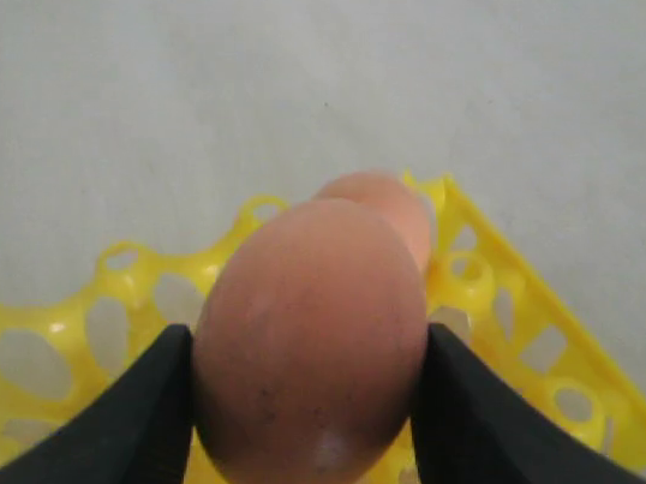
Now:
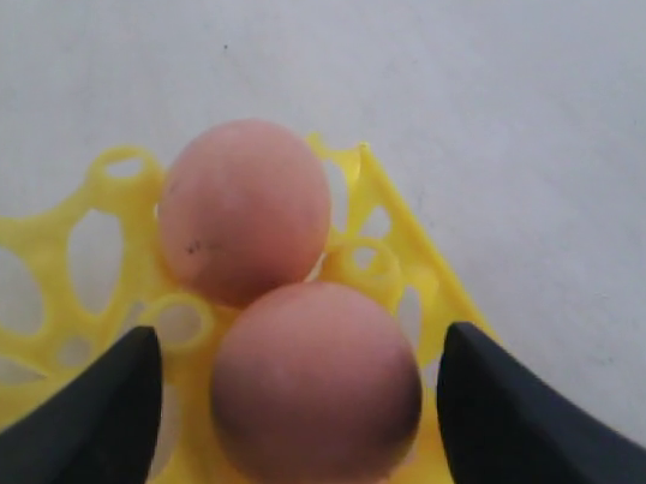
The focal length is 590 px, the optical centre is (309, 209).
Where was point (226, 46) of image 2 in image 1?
[324, 101]
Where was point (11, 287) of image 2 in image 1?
[182, 304]
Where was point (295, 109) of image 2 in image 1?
[387, 150]
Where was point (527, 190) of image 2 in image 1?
[599, 206]
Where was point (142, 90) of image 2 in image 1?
[261, 144]
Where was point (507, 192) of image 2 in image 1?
[580, 209]
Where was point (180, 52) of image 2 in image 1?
[288, 109]
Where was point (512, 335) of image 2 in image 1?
[591, 332]
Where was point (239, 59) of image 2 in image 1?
[336, 111]
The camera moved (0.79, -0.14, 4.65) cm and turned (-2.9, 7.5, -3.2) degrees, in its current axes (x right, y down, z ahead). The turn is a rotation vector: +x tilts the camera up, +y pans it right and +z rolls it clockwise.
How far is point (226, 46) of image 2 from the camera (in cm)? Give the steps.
Match in image 1: (324, 101)
Lens distortion: small
Corrected for the turn = (324, 101) rotated by (2.9, -7.5, 3.2) degrees = (253, 68)
Parallax in x = 253 - 226 = 27 px
Pixels from centre = 253 - 309 = -56 px
Depth = (focal length * move right - pixels from centre * move ahead) / parallax = (590 * 0.79 - (-56) * 4.65) / 27 = (466.1 - (-260.4)) / 27 = 726.5 / 27 = 26.9 cm
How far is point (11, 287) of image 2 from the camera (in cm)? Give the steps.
Match in image 1: (182, 304)
Lens distortion: small
Corrected for the turn = (182, 304) rotated by (2.9, -7.5, 3.2) degrees = (95, 267)
Parallax in x = 95 - 11 = 84 px
Pixels from centre = 95 - 309 = -214 px
Depth = (focal length * move right - pixels from centre * move ahead) / parallax = (590 * 0.79 - (-214) * 4.65) / 84 = (466.1 - (-995.1)) / 84 = 1461.2 / 84 = 17.4 cm
